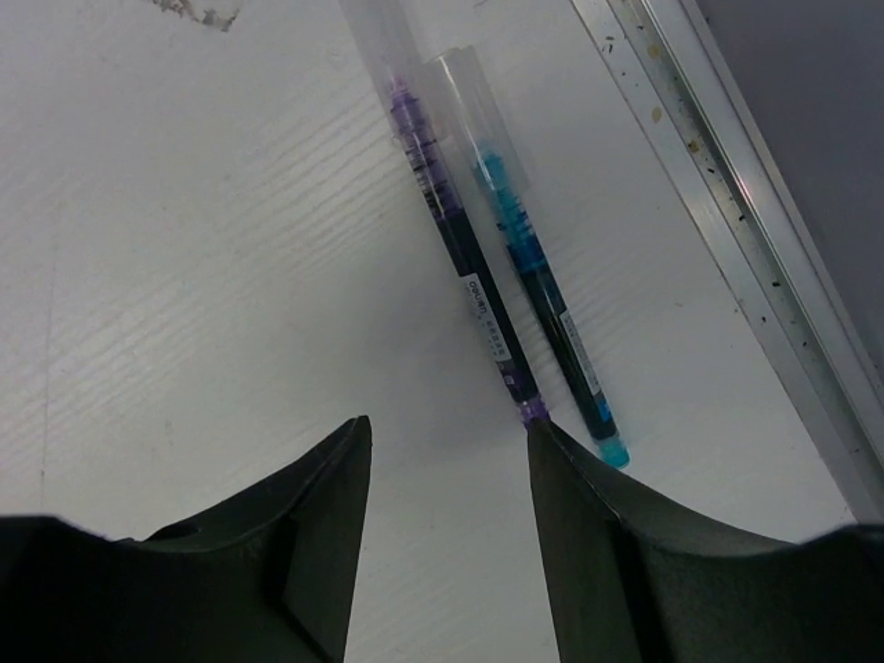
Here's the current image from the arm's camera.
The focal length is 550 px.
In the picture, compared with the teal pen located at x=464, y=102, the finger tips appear lower.
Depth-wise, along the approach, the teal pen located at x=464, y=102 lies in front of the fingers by 2.9 in.
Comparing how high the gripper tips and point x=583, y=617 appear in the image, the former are higher.
